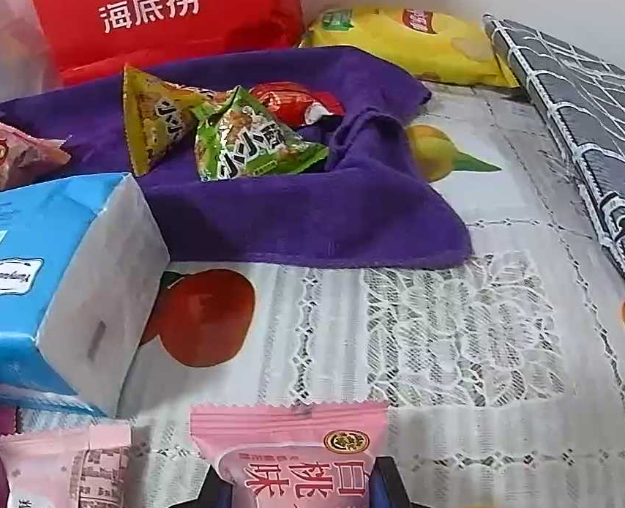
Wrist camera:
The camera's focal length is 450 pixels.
more remote of the spot at <260, 460> and the spot at <174, 223>:
the spot at <174, 223>
the spot at <412, 200> z distance from camera:
196 mm
est. distance the spot at <174, 223> to the spot at <260, 460>:
124 mm
